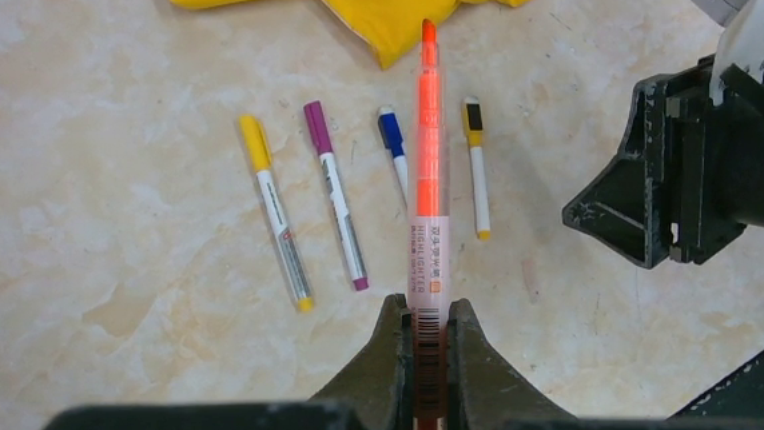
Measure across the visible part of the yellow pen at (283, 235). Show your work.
True span ≈ 13.9 cm
Opposite edges: (248, 117), (306, 310)
Span in pixels = sqrt((306 - 248)^2 + (310 - 117)^2) = 202 px
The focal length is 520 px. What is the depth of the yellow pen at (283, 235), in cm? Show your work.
Distance = focal length * true span / span in pixels = 520 * 13.9 / 202 = 35.8 cm
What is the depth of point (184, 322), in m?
0.33
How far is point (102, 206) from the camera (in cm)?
33.2
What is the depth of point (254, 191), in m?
0.36
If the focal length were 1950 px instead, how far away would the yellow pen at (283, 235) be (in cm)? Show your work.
Distance = focal length * true span / span in pixels = 1950 * 13.9 / 202 = 134.2 cm
